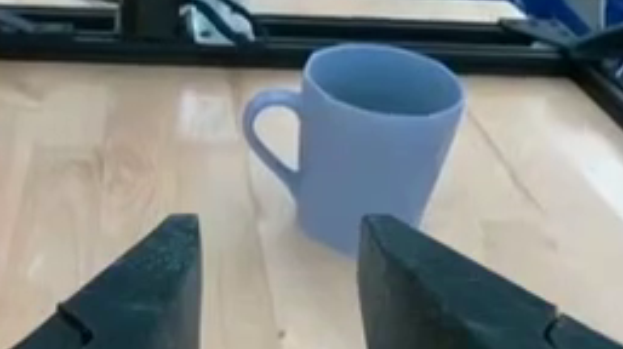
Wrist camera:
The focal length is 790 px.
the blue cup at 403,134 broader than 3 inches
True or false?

True

